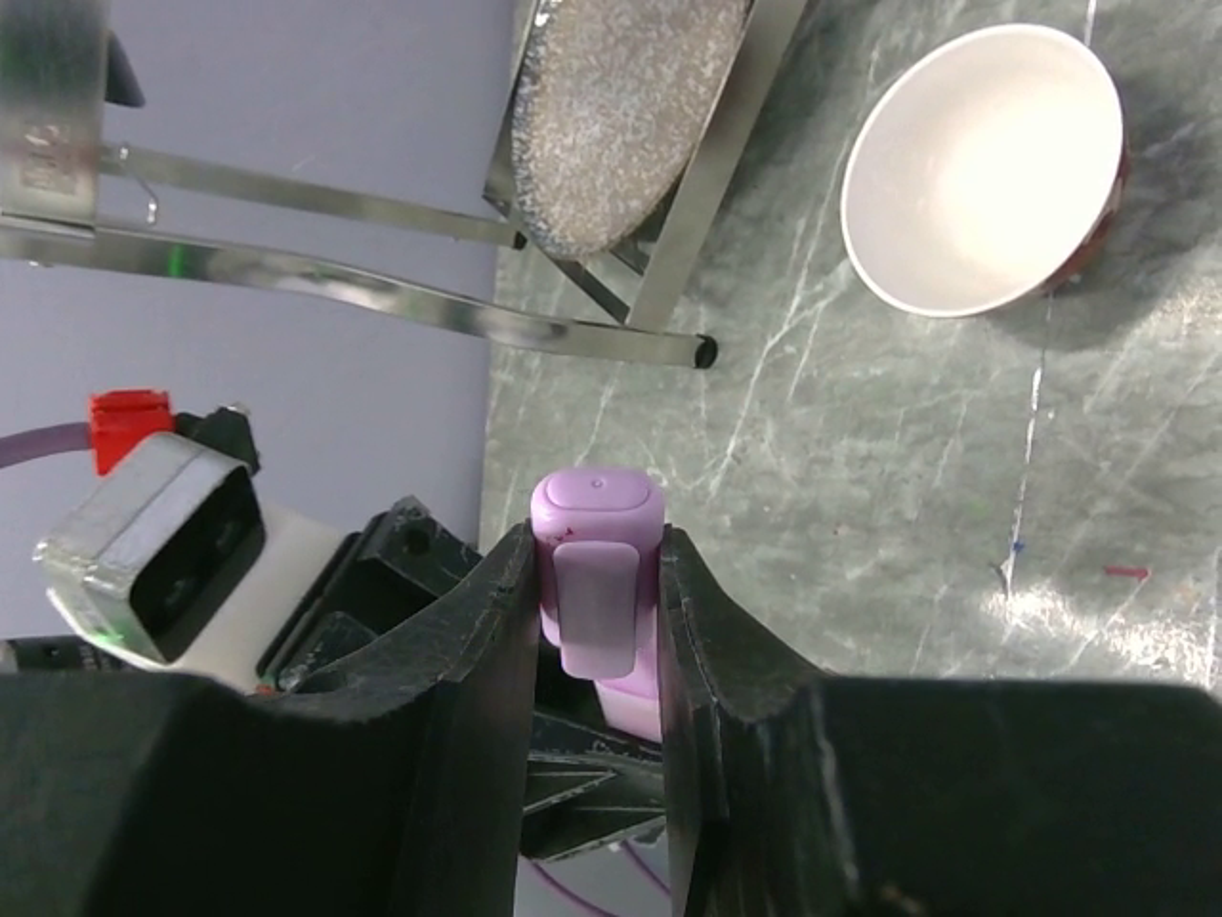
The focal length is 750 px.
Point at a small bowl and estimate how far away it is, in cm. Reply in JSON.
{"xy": [986, 172], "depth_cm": 34.6}
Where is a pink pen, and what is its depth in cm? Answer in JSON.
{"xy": [596, 516], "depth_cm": 12.9}
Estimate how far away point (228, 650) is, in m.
0.192
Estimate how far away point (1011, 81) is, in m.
0.314
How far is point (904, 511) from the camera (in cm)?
39.7
